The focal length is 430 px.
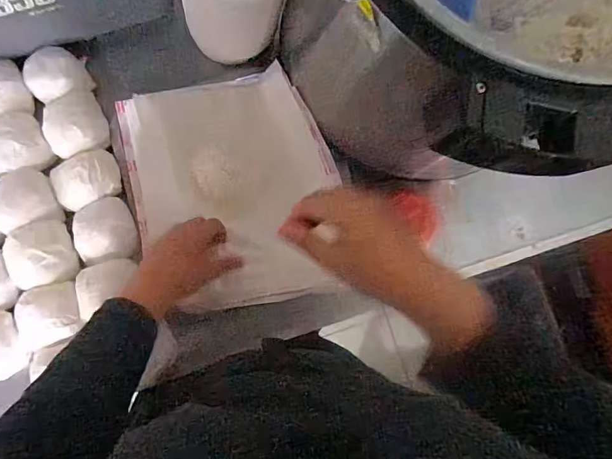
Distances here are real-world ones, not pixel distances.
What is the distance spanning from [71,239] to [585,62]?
58.9cm

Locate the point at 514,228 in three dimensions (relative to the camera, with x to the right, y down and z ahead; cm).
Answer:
(28.9, -0.5, 65.0)

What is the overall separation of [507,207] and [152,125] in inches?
20.26

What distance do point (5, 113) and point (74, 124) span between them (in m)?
0.089

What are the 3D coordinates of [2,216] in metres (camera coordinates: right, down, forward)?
(-0.379, -0.016, 0.486)

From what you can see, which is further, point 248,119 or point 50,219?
point 248,119

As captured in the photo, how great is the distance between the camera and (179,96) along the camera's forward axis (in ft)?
1.771

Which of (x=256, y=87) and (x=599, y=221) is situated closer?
(x=256, y=87)

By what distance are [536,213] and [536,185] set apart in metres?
0.040

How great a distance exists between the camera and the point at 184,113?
1.793 ft

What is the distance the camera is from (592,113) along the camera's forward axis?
33.9 cm

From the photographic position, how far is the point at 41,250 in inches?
18.98

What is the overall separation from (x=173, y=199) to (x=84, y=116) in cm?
15.6

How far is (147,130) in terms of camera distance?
53.6 cm

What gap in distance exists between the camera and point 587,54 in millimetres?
421

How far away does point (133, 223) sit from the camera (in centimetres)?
52.5

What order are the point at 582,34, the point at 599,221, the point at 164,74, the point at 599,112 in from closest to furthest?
the point at 599,112, the point at 582,34, the point at 164,74, the point at 599,221

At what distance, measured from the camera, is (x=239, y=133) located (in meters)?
0.574

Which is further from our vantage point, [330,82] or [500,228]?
[500,228]

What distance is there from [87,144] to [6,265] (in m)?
0.177

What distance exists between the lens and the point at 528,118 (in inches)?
15.52

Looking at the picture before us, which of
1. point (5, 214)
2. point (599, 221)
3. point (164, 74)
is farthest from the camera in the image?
point (599, 221)

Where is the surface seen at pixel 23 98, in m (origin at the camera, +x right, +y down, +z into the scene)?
(-0.370, -0.171, 0.500)
